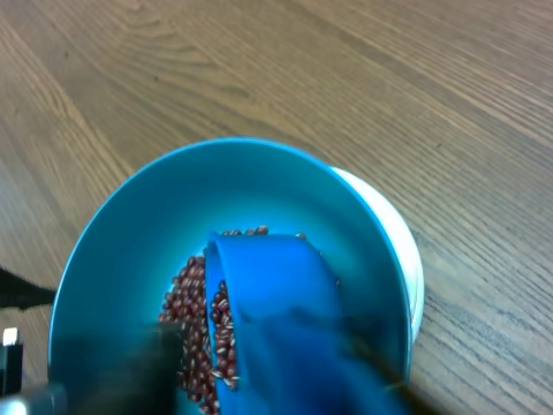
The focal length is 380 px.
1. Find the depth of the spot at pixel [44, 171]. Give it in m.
0.357 m.
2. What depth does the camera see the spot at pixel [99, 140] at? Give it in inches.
13.7 in.
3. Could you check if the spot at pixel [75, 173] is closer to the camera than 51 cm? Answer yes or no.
Yes.
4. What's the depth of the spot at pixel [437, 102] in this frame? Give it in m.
0.269 m.
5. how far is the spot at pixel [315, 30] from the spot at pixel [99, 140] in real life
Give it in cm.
22.1 cm.
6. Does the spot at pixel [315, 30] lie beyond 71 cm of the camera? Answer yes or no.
No.
